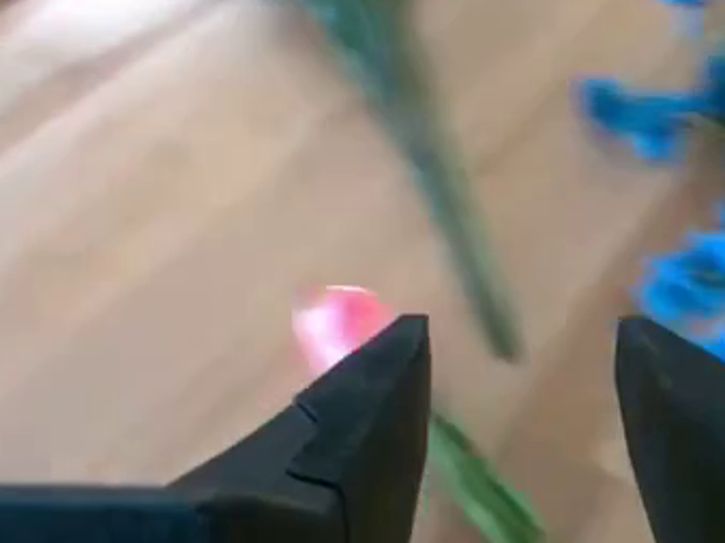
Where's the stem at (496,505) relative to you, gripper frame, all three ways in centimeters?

Left 0.0 cm; down 12.0 cm; forward 10.2 cm

